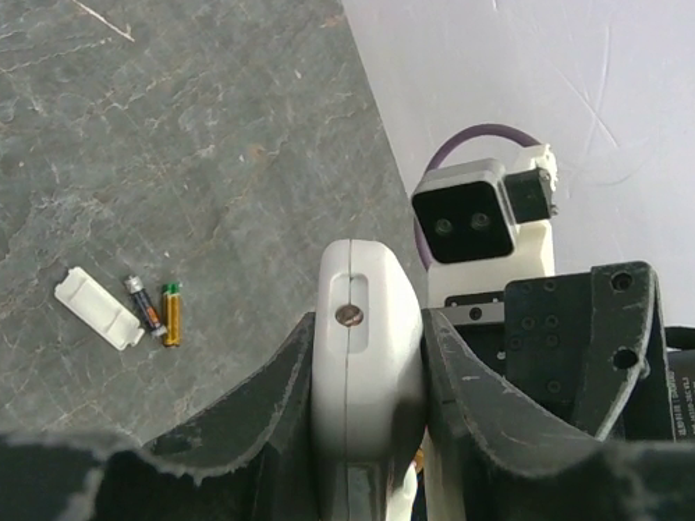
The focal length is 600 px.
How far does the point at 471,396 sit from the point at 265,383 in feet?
0.108

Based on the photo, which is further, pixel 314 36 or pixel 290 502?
pixel 314 36

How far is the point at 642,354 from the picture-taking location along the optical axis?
0.199 metres

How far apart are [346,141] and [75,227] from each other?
34.8cm

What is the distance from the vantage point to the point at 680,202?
65.3 cm

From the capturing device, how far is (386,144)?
74.0 cm

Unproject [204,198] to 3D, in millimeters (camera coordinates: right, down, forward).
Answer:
(-109, -48, 468)

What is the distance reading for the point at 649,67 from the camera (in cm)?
62.1

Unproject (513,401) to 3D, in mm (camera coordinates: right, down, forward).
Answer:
(25, 21, 89)

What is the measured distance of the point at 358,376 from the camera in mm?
105

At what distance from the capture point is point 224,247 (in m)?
0.477

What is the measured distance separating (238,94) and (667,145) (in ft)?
1.513

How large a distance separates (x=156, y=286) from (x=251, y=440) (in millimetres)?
360

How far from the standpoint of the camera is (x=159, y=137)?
442 millimetres

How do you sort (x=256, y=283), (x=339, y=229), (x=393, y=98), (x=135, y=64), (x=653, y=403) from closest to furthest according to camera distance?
(x=653, y=403), (x=135, y=64), (x=256, y=283), (x=339, y=229), (x=393, y=98)

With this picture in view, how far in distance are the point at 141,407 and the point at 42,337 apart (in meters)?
0.078

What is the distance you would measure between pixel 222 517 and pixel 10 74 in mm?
382

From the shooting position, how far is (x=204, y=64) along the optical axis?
0.495 meters

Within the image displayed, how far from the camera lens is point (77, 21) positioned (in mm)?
403

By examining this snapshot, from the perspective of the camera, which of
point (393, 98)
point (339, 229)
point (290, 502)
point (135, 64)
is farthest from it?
point (393, 98)

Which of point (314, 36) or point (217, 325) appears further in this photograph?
point (314, 36)

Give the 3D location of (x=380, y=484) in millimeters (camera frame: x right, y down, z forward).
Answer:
(6, 40, 108)

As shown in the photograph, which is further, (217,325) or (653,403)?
(217,325)
